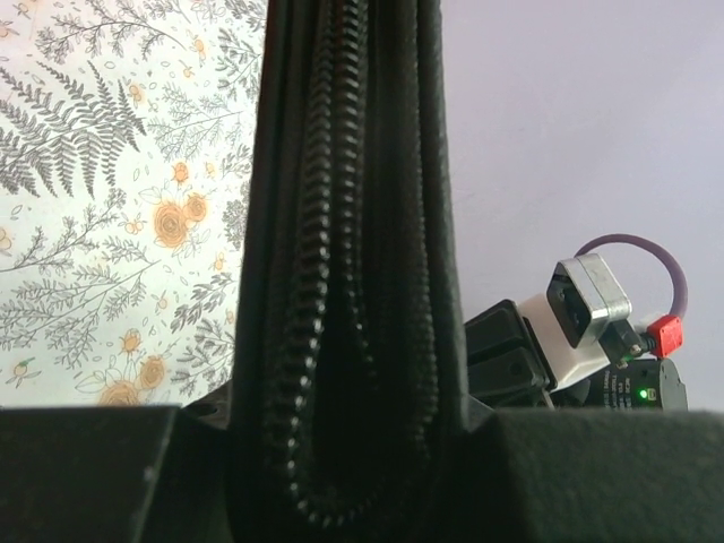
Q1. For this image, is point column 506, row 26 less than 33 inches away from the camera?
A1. yes

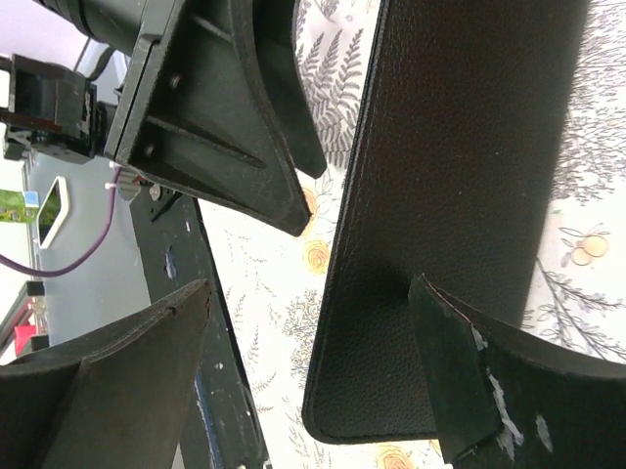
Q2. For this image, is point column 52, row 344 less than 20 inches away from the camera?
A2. no

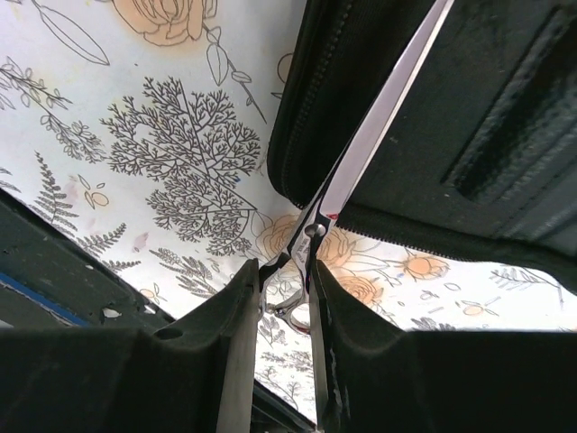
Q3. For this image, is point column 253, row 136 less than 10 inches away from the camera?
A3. yes

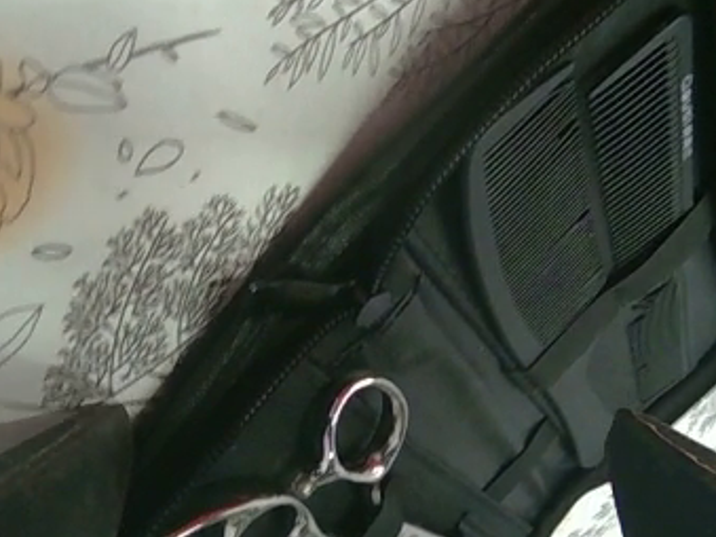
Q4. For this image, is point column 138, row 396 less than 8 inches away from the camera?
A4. yes

